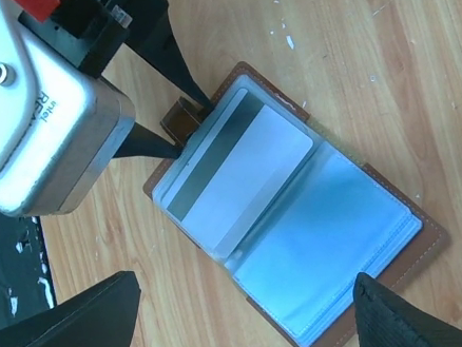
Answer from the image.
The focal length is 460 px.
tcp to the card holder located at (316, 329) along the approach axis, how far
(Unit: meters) Still 0.035 m.
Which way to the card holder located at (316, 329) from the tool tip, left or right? The card holder located at (316, 329)? right.
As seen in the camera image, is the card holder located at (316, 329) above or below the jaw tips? In the camera image, the card holder located at (316, 329) is below the jaw tips.
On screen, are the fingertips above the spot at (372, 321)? Yes.
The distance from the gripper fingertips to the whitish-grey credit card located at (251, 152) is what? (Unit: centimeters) Distance is 12.6 cm.
